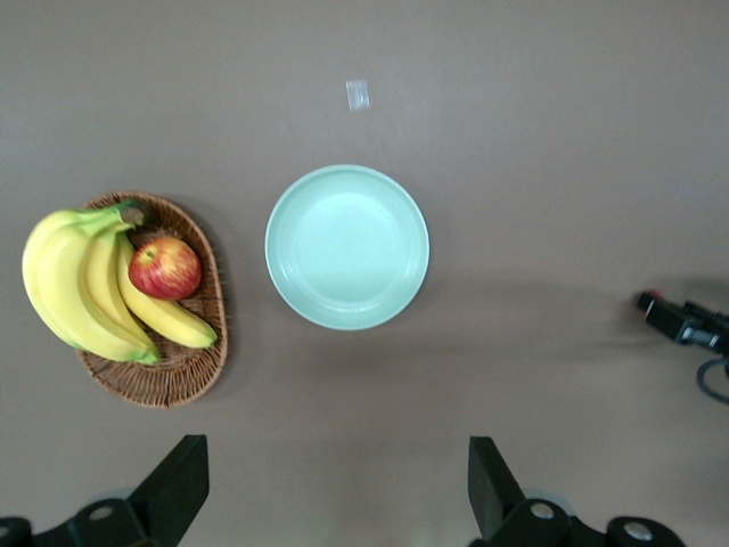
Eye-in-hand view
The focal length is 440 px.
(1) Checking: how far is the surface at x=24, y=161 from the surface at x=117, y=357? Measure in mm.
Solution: 281 mm
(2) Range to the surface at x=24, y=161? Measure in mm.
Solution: 553 mm
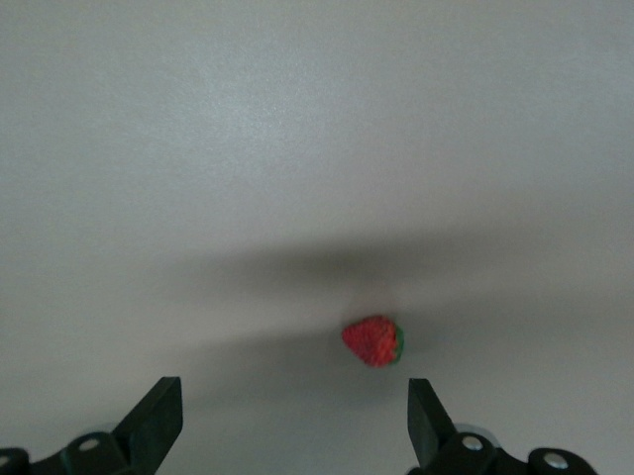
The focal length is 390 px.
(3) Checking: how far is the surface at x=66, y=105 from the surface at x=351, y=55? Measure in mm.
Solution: 172 mm
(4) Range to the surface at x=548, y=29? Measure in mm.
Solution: 238 mm
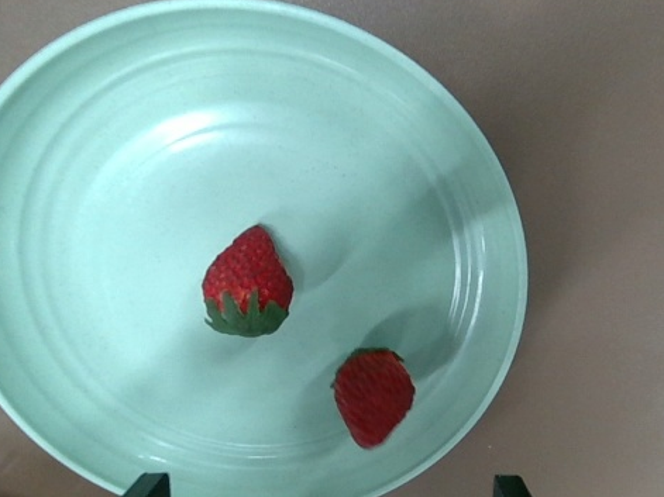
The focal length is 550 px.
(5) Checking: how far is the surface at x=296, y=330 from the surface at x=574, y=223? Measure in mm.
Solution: 118 mm
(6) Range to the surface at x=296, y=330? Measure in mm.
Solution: 218 mm
